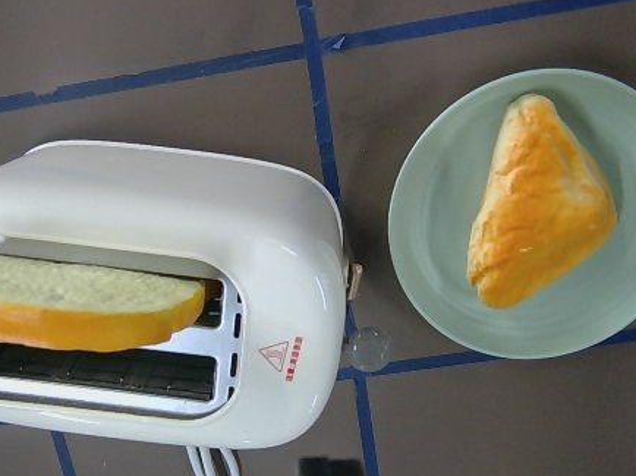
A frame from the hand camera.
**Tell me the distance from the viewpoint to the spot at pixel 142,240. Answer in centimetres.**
32.8 centimetres

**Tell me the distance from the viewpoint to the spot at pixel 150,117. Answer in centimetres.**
46.1 centimetres

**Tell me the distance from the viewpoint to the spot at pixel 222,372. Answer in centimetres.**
34.0 centimetres

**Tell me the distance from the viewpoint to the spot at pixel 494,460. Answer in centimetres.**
53.2 centimetres

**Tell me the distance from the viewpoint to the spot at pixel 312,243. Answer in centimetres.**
34.4 centimetres

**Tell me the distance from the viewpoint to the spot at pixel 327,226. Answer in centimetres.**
40.6 centimetres

